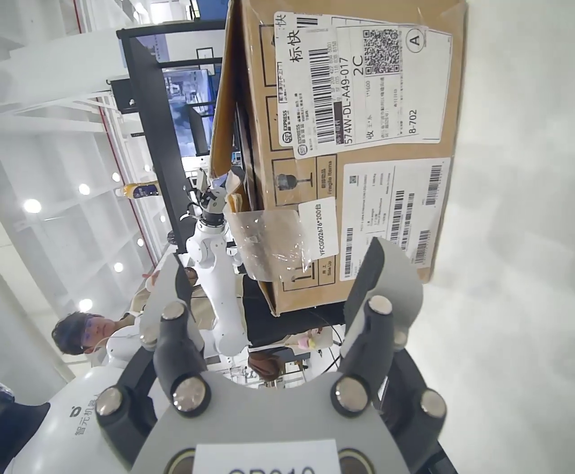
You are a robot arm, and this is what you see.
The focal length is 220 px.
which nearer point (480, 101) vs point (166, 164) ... point (480, 101)
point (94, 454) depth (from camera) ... 12.0 in
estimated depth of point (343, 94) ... 5.5 in
